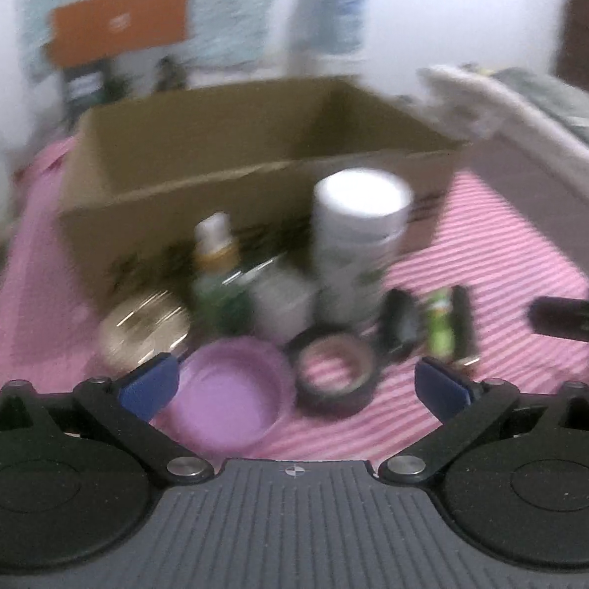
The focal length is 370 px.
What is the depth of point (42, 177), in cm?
41.7
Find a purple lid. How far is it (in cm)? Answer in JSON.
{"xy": [236, 393], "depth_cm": 22.1}
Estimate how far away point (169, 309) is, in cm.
22.1
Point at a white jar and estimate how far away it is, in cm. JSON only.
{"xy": [360, 213], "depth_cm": 19.6}
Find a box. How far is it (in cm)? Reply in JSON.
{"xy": [156, 164], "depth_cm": 38.2}
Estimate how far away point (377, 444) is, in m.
0.20
